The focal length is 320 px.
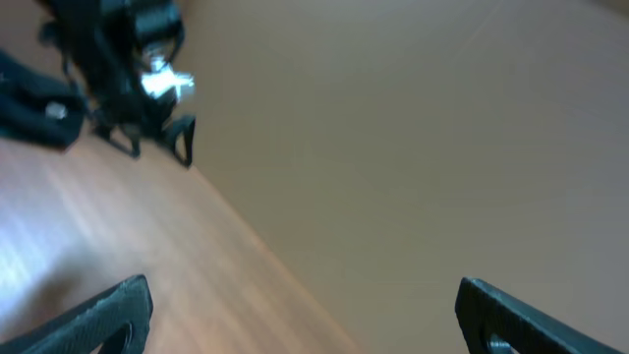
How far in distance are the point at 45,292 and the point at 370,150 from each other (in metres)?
0.514

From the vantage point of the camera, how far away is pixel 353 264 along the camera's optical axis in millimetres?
629

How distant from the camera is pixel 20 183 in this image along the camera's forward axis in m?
0.472

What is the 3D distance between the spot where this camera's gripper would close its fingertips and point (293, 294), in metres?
0.592

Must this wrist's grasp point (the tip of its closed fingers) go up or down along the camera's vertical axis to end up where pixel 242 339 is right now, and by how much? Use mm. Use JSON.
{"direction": "down", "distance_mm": 215}

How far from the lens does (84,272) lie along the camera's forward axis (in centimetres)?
42.0

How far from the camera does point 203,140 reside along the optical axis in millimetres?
808

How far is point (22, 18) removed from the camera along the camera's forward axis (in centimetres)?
68.7

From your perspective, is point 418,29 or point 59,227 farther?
point 418,29

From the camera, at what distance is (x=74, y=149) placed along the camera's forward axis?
0.603 metres

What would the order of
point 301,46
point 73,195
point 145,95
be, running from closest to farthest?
1. point 145,95
2. point 73,195
3. point 301,46

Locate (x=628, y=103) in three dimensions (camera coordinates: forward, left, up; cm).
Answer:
(41.6, -41.6, 9.5)

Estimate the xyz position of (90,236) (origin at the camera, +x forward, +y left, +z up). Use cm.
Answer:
(47.1, 32.9, -9.0)

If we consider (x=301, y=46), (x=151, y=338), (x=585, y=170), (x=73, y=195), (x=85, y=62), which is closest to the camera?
(x=85, y=62)

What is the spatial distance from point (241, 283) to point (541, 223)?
0.501 meters

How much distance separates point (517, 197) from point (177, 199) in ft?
2.070

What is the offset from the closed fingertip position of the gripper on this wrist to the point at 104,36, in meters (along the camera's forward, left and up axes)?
(0.221, 0.207, 0.174)

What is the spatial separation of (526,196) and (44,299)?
2.147 feet

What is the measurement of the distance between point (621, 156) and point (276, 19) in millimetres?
636

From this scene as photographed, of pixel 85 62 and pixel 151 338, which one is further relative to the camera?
pixel 151 338

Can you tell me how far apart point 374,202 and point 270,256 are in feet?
0.890

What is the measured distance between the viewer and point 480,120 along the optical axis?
0.503m

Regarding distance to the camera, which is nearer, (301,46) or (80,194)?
(80,194)

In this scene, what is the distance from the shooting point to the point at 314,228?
2.192 ft

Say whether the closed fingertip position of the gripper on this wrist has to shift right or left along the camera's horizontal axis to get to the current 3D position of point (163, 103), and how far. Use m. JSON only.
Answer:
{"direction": "left", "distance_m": 0.176}

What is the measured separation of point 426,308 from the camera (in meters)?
0.565

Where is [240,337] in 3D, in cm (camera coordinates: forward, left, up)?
(48.5, 10.9, -24.8)
